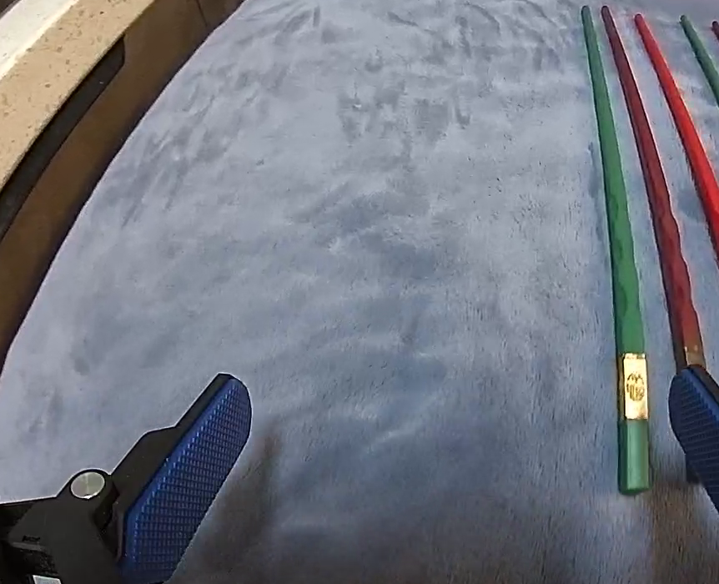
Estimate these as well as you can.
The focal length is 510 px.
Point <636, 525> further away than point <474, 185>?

nope

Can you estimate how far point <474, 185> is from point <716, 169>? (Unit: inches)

It comes to 3.8 inches.

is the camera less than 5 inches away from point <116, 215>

nope

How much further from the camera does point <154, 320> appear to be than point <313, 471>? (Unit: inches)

By about 1.6 inches.

